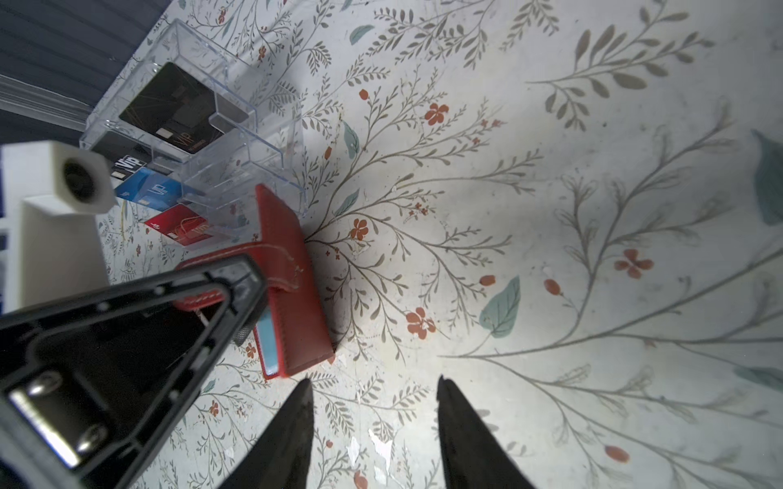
After a 10 centimeters push forward along its pointing axis, is the end effector still shy of the red cover at (306, 324)?

No

What's the left-right separation from the fingertips to the red cover at (306, 324)?

Left by 4.4 centimeters

